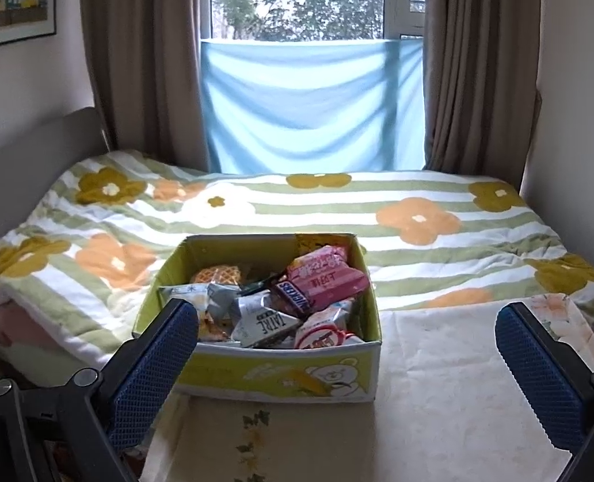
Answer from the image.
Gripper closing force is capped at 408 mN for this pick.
How far from the camera would you say the cloth-covered table at pixel (x=434, y=426) is (millimeters)? Answer in a sentence.
Answer:
I'd estimate 384 mm.
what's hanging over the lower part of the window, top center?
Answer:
a light blue cloth
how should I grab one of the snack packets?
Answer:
gently pinch it from above, don't crush it
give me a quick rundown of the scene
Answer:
An open box of wrapped snacks sits on a pale cloth-covered surface between the gripper fingers. Behind it is a bed with a striped, flowery cover, and a window with curtains at the back.
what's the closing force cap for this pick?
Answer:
408 mN
